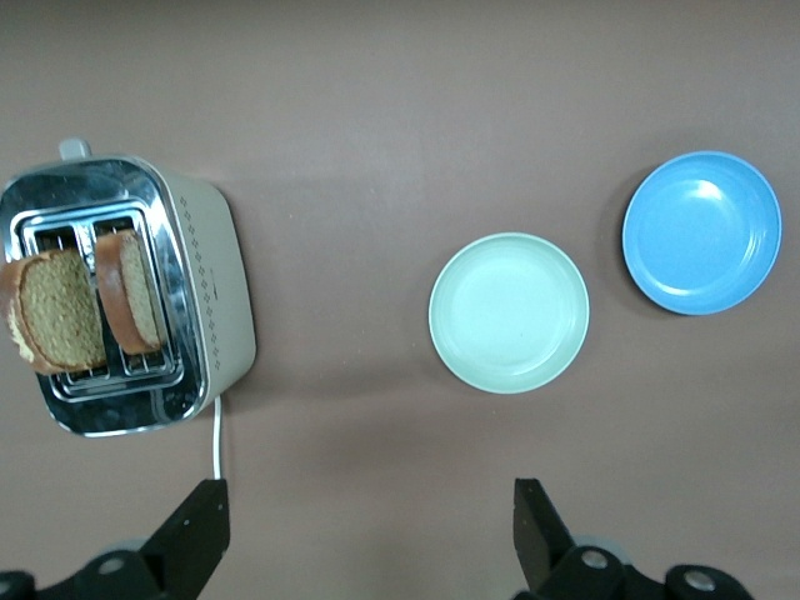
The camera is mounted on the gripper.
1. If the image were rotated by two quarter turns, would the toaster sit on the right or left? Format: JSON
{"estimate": "right"}
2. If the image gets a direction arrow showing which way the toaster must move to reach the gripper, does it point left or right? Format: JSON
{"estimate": "right"}
